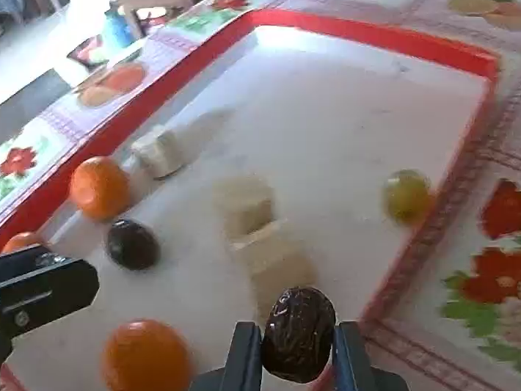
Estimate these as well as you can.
Q1. Swiping on a touchscreen showing this image from the green fruit near 405,194 straight over to the dark round fruit near 132,244, would the swipe go left or right?
A1. Left.

Q2. If the green fruit near 405,194 slid into the dark round fruit near 132,244, which way would the dark round fruit near 132,244 get knocked from the camera's view, left or right?
A2. Left.

Q3. Drag the red-rimmed white tray near 343,133 horizontally toward the nearest side edge of the frame. Which of its sides is at the front, left or right?
A3. Right.

